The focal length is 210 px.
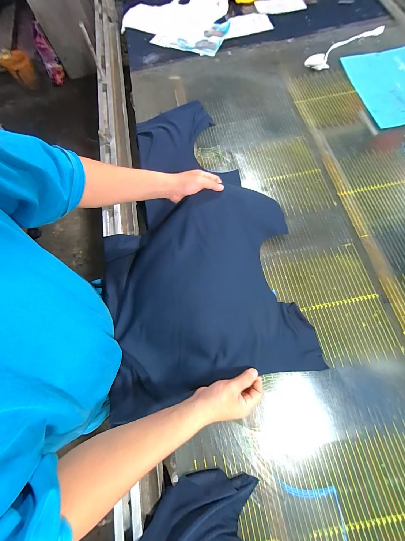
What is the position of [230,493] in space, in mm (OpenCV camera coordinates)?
(55, 432, 402)

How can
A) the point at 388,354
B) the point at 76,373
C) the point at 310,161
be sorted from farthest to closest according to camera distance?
the point at 310,161, the point at 388,354, the point at 76,373

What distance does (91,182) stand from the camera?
39.6 cm

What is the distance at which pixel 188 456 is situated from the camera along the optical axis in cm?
43.1

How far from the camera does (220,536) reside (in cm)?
38.3

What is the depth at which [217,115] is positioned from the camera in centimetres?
73.6

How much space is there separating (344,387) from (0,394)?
0.58 meters

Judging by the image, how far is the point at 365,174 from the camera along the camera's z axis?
2.065 ft

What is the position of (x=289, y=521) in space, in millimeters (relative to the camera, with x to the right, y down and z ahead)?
(163, 471, 389)

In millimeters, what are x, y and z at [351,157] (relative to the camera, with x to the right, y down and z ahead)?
(475, -358, 659)

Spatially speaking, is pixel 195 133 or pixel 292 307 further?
pixel 195 133

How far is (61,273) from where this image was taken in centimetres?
32.3

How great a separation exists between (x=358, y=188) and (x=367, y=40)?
2.571 feet

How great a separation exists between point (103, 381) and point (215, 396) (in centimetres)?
21.4

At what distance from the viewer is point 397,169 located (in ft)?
2.04

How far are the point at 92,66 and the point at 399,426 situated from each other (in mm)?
3005

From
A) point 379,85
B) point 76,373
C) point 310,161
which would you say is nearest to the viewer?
point 76,373

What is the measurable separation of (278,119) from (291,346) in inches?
29.81

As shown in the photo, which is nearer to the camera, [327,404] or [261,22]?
[327,404]

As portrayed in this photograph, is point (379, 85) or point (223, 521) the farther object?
point (379, 85)

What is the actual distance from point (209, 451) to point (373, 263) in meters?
0.60

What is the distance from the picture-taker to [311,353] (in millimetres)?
471

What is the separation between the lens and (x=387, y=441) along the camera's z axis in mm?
419
